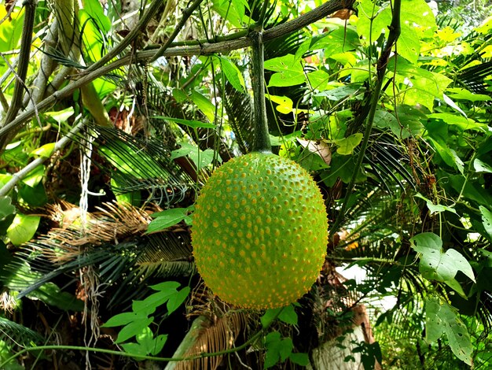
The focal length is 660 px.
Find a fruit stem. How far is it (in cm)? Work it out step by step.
Location: (259, 95)
Opposite edges: (256, 31), (262, 152)
Span in pixels = √((262 − 256)² + (152 − 31)²) = 121 px
True span ≈ 11.1 cm
Distance = focal length × true span ÷ span in pixels = 660 × 11.1 ÷ 121 = 60.5 cm
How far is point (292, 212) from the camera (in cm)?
57.3
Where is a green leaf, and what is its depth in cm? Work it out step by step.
Location: (440, 260)
Opposite edges: (413, 237), (474, 281)
Span in pixels = √((474 − 413)² + (281 − 237)²) = 75 px
True span ≈ 8.2 cm
Distance = focal length × true span ÷ span in pixels = 660 × 8.2 ÷ 75 = 72.2 cm
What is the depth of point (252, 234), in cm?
56.3
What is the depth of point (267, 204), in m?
0.57
